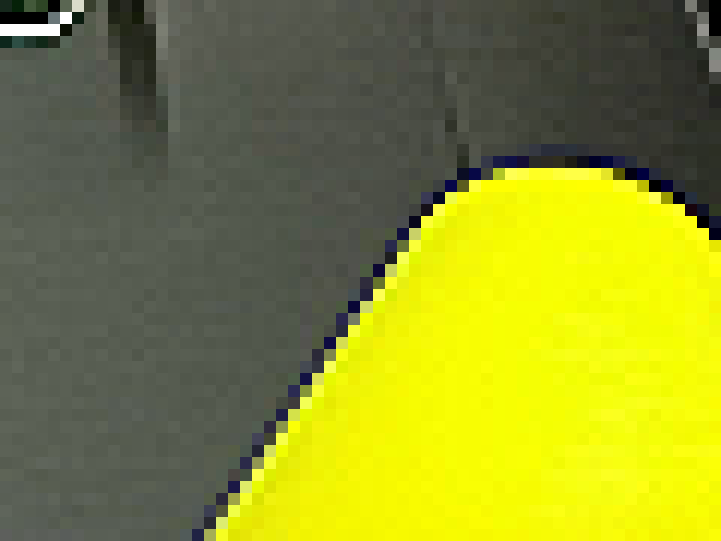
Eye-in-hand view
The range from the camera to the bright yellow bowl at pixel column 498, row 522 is 11 cm.
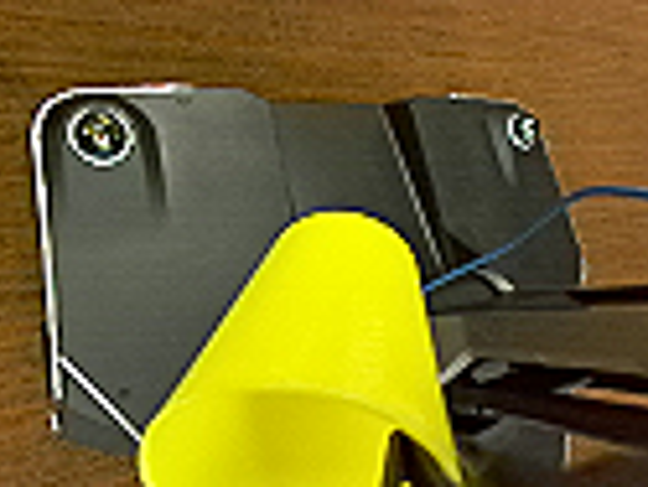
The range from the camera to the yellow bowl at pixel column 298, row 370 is 10 cm.
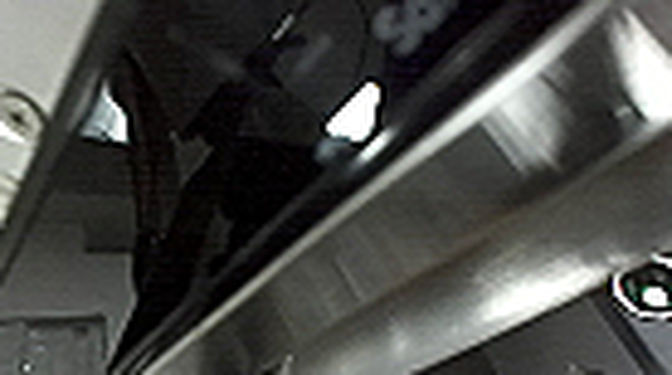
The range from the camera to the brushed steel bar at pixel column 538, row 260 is 11 cm.
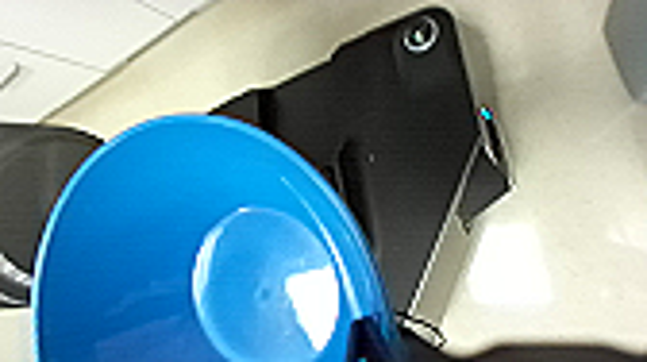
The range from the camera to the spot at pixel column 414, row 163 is 54 cm.
